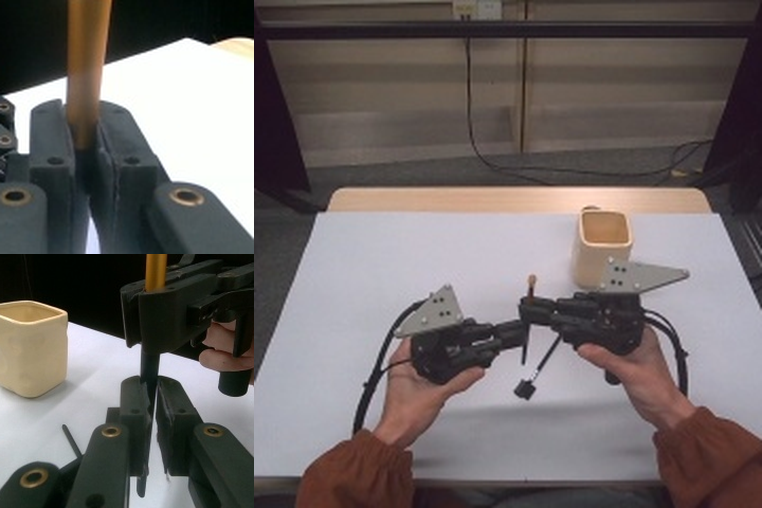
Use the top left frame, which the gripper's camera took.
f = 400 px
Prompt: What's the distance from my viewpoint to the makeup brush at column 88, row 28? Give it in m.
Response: Close to 0.082 m.

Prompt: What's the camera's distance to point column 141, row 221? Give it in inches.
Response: Estimated at 3.2 in.

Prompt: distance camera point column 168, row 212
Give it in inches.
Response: I'd estimate 2.8 in.

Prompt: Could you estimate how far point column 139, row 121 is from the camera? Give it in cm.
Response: Looks like 44.3 cm.

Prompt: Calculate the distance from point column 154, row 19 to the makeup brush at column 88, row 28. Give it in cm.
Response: Best guess: 148.1 cm.

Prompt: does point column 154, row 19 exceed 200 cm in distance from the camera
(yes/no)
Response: No.

